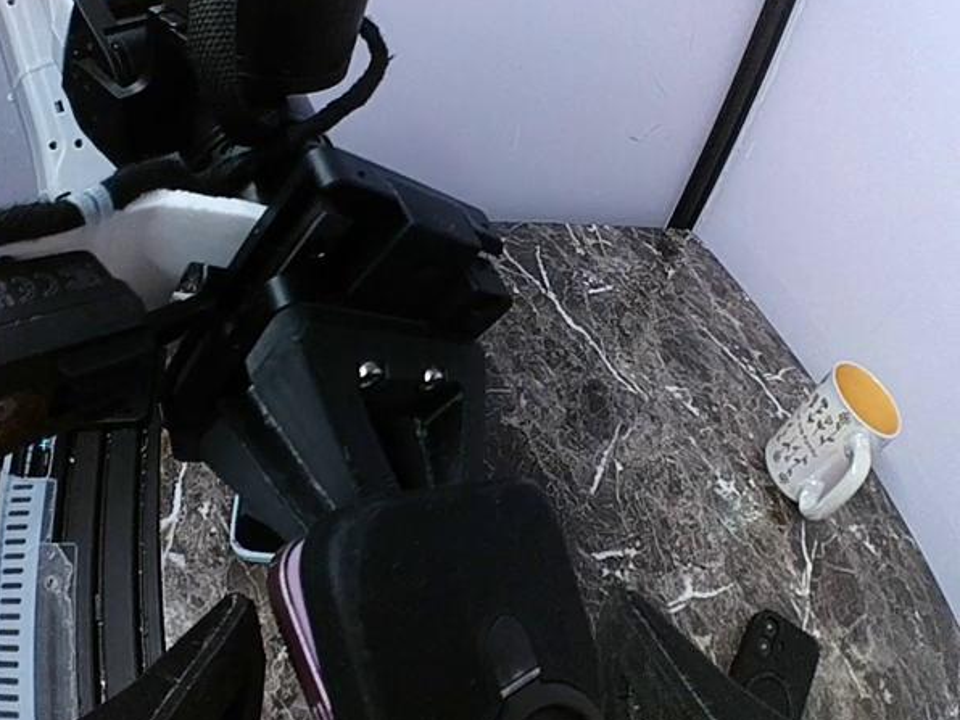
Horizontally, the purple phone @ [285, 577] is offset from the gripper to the left.
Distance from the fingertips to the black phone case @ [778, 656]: 38.9 cm.
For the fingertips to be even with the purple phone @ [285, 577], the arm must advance 0.5 cm.
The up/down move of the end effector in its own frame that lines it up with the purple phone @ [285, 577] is 0.6 cm up.
